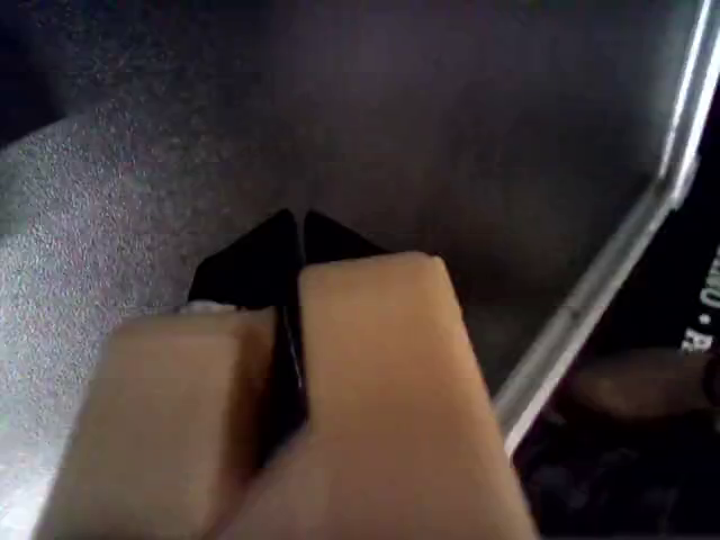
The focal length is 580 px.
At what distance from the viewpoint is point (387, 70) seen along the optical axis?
0.222 meters

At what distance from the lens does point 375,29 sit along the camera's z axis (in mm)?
212

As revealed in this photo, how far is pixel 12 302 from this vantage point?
161 millimetres
